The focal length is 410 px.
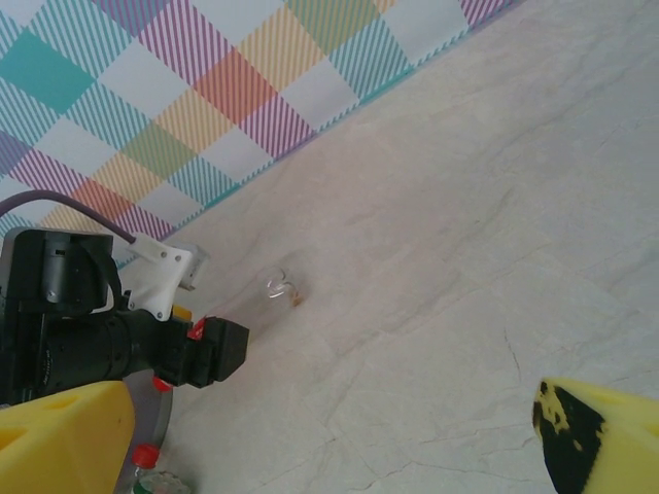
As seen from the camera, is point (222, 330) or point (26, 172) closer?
point (222, 330)

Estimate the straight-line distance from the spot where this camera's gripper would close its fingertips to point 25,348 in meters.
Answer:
0.285

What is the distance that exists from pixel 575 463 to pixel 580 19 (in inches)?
19.84

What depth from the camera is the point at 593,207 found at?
339 millimetres

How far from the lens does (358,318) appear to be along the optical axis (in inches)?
17.04

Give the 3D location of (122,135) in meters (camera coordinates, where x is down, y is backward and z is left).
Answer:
(-0.175, -0.621, 0.313)

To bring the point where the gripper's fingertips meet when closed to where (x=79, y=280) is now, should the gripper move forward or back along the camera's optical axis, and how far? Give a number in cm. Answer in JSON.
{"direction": "forward", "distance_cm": 20.4}

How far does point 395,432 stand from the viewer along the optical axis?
35.8cm

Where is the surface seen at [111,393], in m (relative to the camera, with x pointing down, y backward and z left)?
(0.031, -0.086, 0.046)

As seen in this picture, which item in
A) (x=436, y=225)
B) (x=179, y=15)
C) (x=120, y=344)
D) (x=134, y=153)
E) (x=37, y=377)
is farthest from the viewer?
(x=134, y=153)

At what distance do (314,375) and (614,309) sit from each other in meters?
0.280

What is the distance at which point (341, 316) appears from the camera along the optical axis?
1.471 feet

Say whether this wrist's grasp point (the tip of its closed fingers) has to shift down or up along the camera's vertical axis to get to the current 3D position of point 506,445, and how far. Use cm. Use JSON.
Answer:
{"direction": "down", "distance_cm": 11.4}

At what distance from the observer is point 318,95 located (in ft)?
1.974

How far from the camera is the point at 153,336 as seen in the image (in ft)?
1.207

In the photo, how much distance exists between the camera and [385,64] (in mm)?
573

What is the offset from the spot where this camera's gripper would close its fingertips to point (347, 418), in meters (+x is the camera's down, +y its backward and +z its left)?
(0.130, -0.298, -0.021)

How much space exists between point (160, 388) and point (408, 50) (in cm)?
56.6

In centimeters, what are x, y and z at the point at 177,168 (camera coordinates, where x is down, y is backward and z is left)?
(-13.6, -68.4, 24.9)

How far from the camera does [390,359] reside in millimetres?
391

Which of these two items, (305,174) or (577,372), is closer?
(577,372)

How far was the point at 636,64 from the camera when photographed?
1.214ft

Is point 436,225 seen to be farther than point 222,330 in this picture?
Yes

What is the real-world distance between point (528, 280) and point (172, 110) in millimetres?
526

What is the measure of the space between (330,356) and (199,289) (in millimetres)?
290

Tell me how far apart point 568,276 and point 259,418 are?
0.345 metres

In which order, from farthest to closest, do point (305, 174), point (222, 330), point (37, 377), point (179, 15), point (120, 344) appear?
point (305, 174) > point (179, 15) > point (222, 330) > point (120, 344) > point (37, 377)
